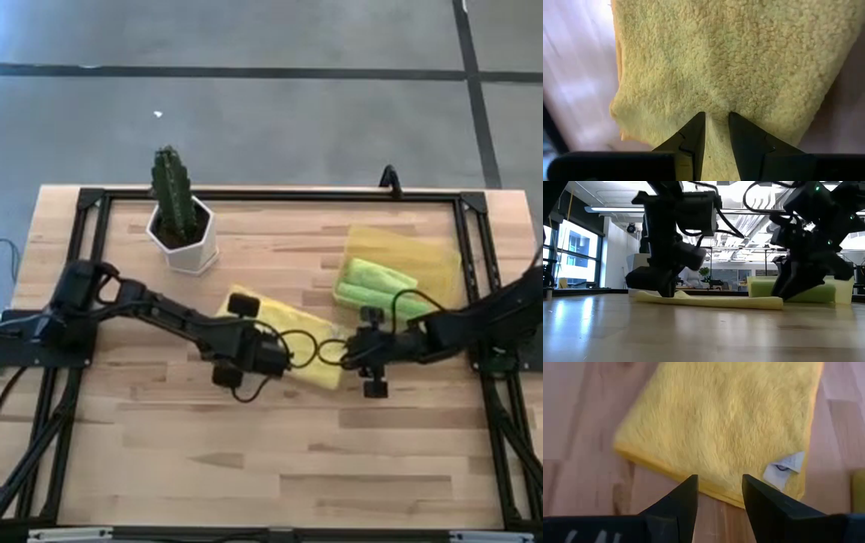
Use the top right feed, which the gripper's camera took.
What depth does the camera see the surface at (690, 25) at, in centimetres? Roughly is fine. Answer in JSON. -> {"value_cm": 10}
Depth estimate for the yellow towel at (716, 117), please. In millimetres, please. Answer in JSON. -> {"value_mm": 113}
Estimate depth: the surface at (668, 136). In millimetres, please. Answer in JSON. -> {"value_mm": 140}
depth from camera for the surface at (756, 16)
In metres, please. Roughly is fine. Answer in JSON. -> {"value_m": 0.09}
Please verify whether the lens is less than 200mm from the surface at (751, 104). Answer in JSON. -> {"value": true}
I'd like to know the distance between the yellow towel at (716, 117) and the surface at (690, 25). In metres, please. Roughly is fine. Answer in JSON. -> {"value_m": 0.06}
